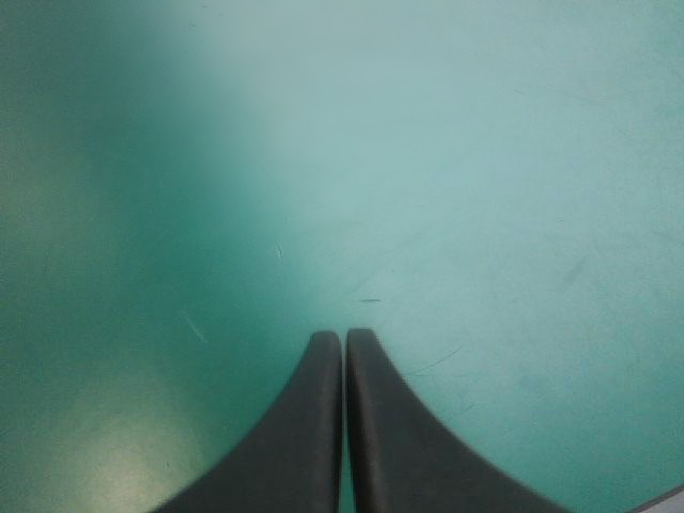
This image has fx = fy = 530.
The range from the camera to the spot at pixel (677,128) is 11 in.
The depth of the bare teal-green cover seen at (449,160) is 11 in.
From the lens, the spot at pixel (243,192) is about 11 in away.
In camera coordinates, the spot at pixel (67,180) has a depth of 11 in.
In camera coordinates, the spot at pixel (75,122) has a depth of 11 in.
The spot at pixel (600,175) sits 11 in from the camera.
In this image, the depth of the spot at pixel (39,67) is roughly 12 in.
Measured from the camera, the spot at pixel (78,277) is 10 in away.
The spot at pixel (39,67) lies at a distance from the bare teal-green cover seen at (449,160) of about 9 in.
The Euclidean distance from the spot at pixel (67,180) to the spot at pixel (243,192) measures 4 in.
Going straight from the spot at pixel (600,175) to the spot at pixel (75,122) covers 11 in.
